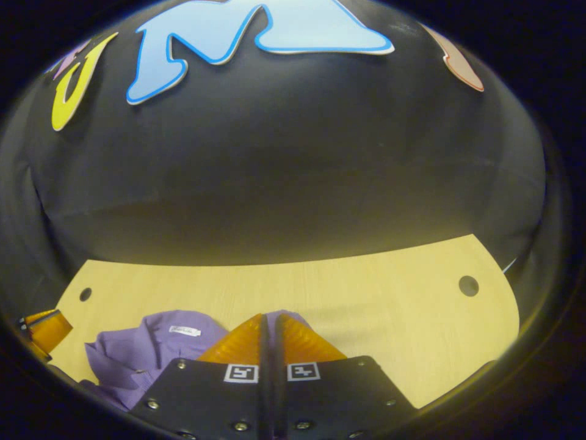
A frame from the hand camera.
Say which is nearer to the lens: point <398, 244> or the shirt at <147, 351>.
shirt at <147, 351>

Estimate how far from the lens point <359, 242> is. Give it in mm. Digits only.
328

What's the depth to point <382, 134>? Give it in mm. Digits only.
208

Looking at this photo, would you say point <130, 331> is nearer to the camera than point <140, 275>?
Yes

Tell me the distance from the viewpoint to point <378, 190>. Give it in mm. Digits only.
261

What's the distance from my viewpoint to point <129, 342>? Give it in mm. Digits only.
171

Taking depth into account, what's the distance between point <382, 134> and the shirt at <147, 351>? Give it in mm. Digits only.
474

